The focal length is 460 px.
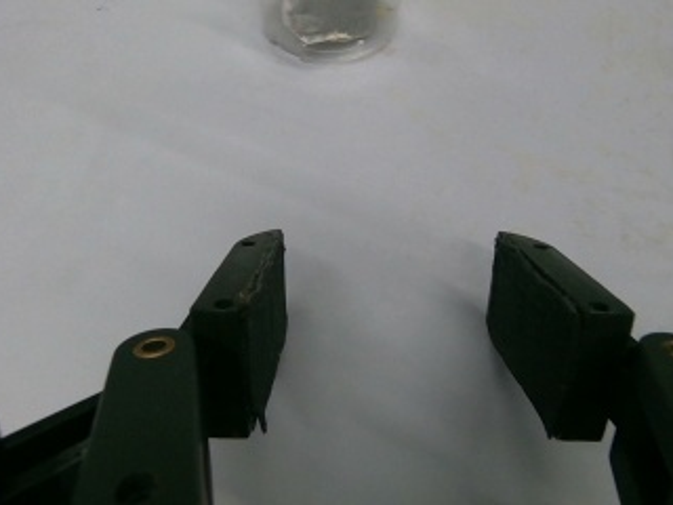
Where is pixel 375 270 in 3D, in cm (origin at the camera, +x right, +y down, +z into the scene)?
(1.0, 0.5, 11.6)

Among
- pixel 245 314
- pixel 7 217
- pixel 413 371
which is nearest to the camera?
pixel 245 314

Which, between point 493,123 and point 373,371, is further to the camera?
point 493,123

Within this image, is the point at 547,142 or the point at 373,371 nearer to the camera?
the point at 373,371

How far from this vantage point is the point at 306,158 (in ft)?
0.441

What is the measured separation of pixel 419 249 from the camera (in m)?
0.118

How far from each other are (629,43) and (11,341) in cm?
21.0

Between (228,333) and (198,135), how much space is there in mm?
91

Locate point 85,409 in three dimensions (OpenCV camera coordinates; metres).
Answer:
(-0.034, 0.021, 0.063)

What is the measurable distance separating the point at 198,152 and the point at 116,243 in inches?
1.39

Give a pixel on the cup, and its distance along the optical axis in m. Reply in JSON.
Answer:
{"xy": [331, 22], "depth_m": 0.166}

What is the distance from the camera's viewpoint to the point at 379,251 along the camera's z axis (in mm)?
118

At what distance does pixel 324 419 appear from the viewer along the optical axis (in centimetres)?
9.8

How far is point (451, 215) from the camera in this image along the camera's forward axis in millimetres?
123

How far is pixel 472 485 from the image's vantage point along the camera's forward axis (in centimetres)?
9.1

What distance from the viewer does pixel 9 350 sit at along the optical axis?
0.353 feet

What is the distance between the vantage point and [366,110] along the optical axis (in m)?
0.144

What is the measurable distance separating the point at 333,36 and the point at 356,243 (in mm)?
85
